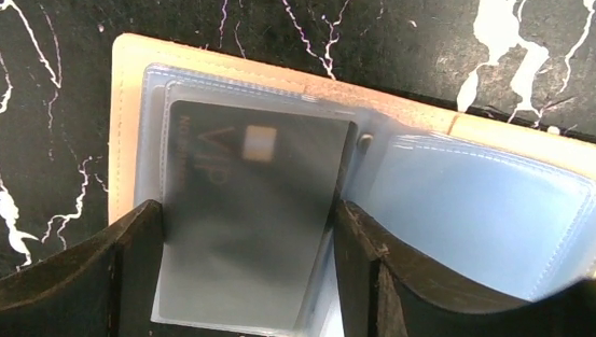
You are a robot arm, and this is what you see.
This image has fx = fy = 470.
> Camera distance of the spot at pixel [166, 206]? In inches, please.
5.6
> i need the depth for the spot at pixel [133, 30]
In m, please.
0.137
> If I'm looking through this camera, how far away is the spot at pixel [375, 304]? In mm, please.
73
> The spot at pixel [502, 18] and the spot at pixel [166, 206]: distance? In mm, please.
109
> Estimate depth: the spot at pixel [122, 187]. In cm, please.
16.2
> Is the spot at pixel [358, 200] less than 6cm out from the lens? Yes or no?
no
